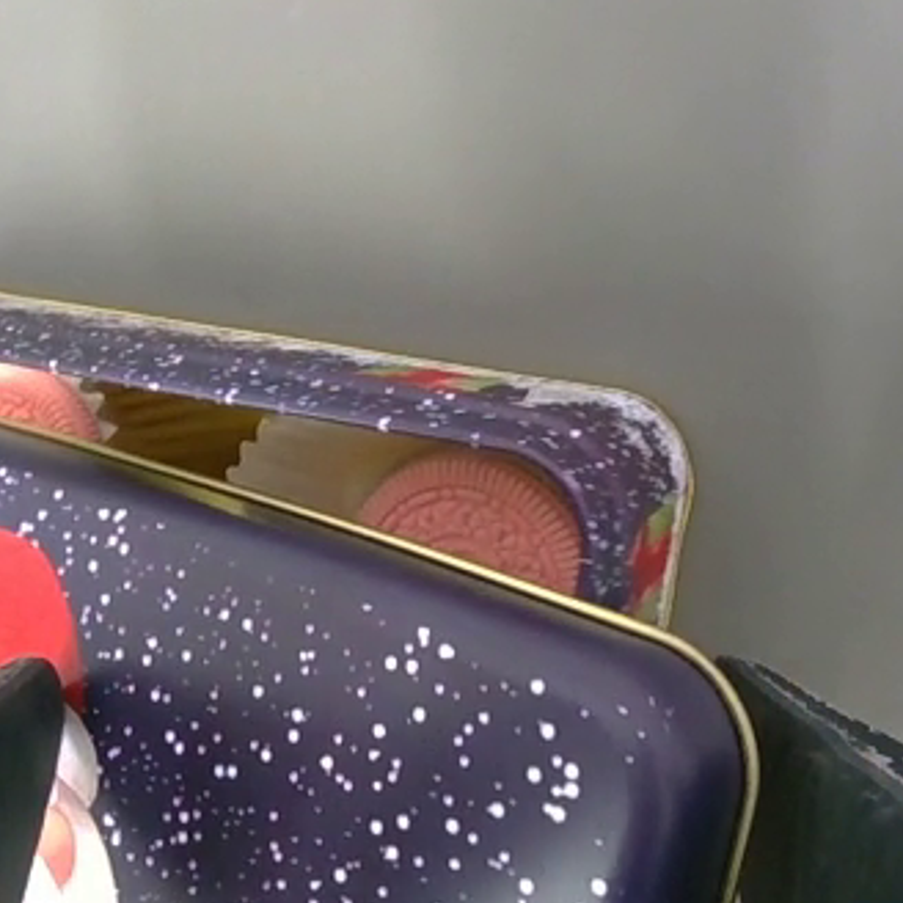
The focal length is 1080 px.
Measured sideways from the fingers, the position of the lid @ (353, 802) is 0.5 centimetres to the left.
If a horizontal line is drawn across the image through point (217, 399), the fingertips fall below it.
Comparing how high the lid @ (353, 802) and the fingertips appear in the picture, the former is lower.
